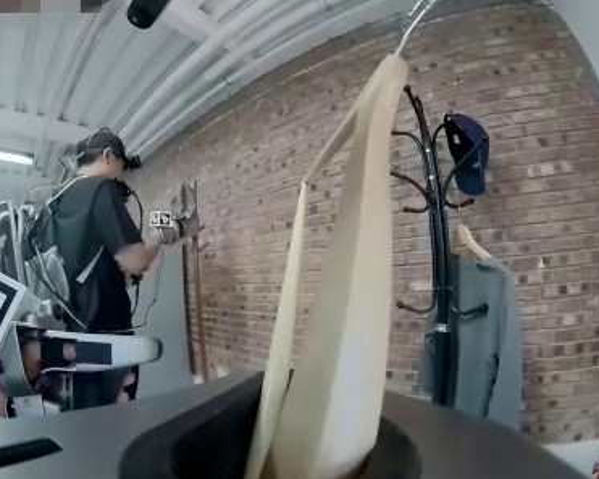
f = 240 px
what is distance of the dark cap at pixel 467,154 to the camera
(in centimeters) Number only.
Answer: 75.9
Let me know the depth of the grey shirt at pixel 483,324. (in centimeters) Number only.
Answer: 55.2
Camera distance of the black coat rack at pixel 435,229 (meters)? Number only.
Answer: 0.718
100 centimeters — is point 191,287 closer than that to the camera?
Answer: no
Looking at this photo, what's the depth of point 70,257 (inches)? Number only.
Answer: 23.5
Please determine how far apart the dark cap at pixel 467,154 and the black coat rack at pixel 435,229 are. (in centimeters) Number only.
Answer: 32.3
